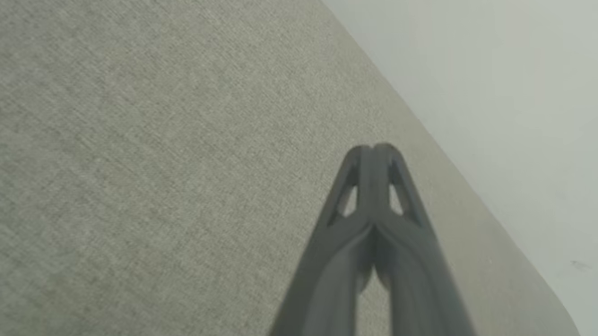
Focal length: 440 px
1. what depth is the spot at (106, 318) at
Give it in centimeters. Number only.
17.5
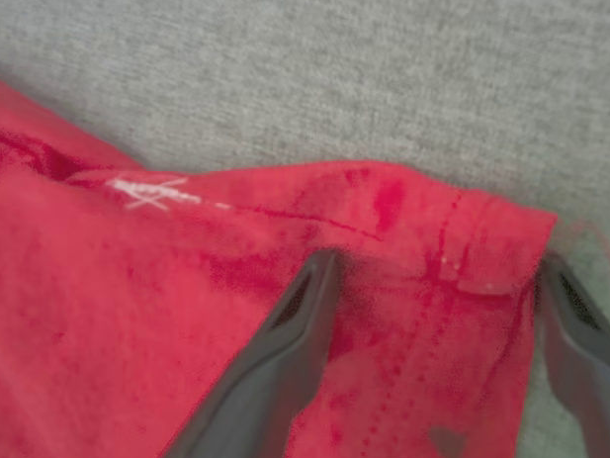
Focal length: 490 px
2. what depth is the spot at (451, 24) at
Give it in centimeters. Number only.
8.8
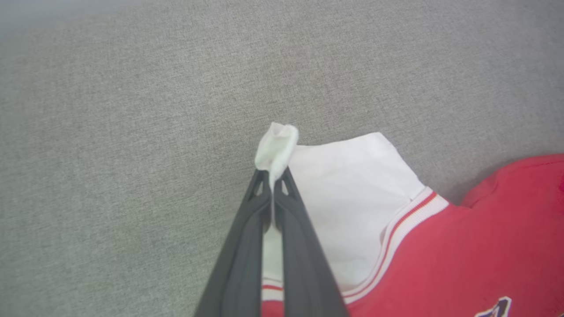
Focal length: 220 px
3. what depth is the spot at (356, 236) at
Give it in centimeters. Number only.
15.0
